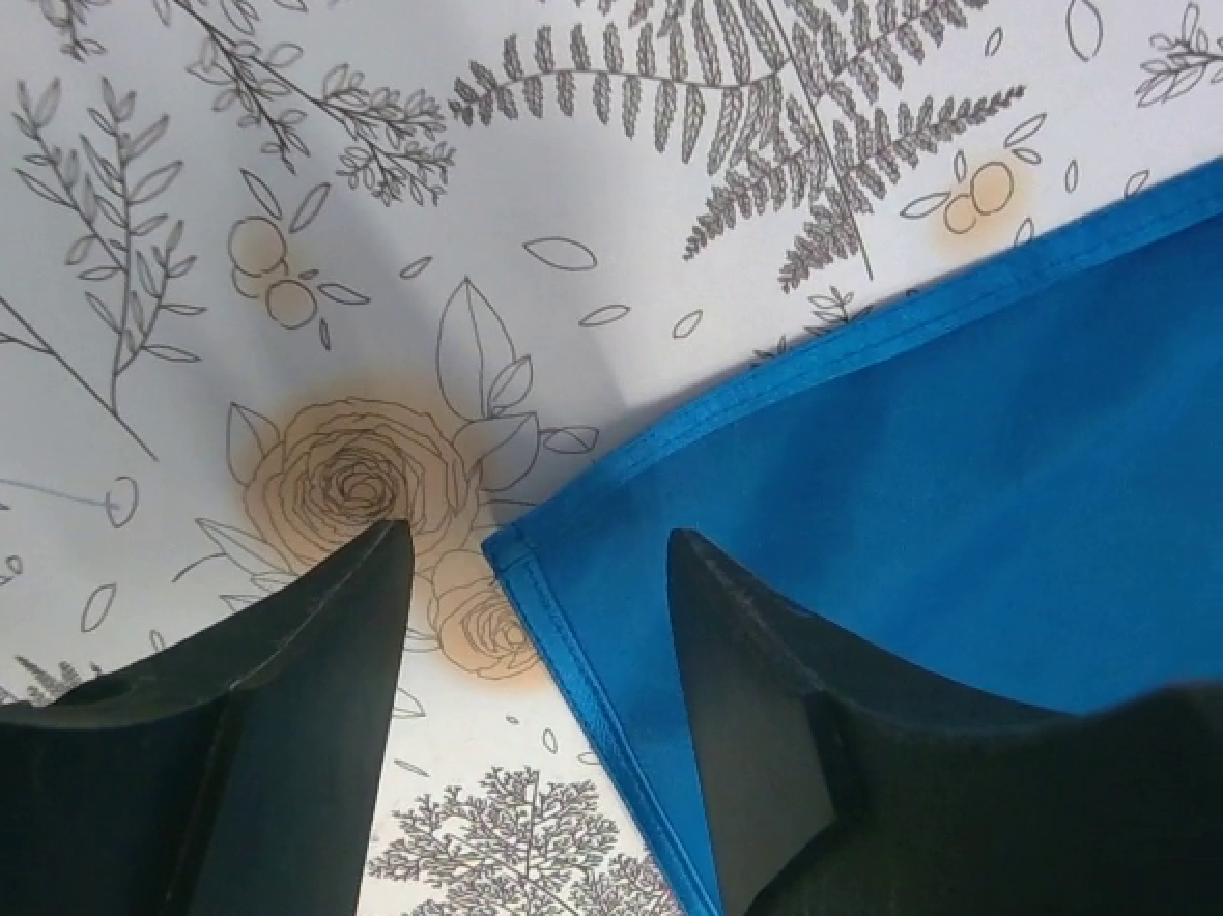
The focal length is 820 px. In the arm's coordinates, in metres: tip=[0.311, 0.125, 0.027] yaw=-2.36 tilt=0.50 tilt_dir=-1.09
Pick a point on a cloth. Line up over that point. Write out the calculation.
Cloth: pixel (299, 241)
Spot straight below the gripper: (535, 542)
Error right in the image ≈ -0.038 m
Error up in the image ≈ 0.054 m
Image right, in the arm's axes = (cos(yaw), sin(yaw)) = (cos(-2.36), sin(-2.36)) = (-0.710, -0.704)
Image up, in the arm's axes = (-sin(yaw), cos(yaw)) = (0.704, -0.710)
Move = error right × image right + error up × image up = -0.038 × (-0.710, -0.704) + 0.054 × (0.704, -0.710) = (0.065, -0.012) m
Target = tip + move = (0.311, 0.125) + (0.065, -0.012) = (0.376, 0.113) m
Distance to move = √(0.065² + (-0.012)²) = 0.066 m
Lined up to begin with (within 0.02 m)? 0.066 ≥ 0.02, so no
